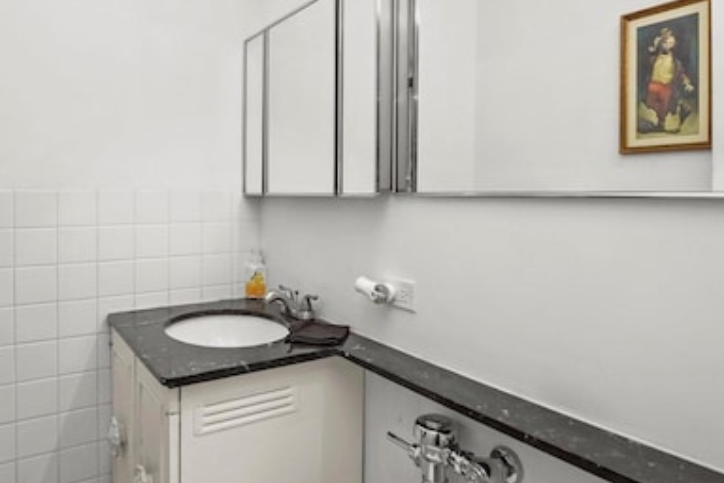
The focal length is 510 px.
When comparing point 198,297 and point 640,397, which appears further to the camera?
point 198,297

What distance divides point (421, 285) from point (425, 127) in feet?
1.30

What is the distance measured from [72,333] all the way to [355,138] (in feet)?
3.69

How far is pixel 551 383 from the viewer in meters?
1.05

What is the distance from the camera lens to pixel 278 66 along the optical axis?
1732mm

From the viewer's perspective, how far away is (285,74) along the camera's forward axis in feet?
5.56

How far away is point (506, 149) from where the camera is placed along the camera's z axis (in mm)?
1080

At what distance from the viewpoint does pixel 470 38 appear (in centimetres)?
113

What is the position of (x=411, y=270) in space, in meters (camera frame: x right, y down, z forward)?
(0.12, 0.07, 1.32)

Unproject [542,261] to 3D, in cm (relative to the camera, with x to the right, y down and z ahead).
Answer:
(35, 3, 104)

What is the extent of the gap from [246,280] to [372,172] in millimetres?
877

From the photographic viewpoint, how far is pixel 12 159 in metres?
1.50

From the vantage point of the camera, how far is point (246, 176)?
6.38ft

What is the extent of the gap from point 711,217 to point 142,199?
5.27 ft

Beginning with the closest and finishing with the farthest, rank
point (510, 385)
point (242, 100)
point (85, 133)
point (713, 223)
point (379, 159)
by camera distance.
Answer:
point (713, 223)
point (510, 385)
point (379, 159)
point (85, 133)
point (242, 100)

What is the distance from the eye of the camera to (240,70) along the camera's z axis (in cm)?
192

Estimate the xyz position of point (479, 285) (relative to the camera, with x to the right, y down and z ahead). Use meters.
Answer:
(0.26, 0.09, 1.16)

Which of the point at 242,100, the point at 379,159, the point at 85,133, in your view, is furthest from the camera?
the point at 242,100

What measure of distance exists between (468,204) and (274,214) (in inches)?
36.8

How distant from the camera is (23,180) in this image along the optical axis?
5.00 feet

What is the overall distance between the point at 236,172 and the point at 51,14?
82 centimetres

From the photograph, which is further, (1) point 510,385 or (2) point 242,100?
(2) point 242,100

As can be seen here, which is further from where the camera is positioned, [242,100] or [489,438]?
[242,100]
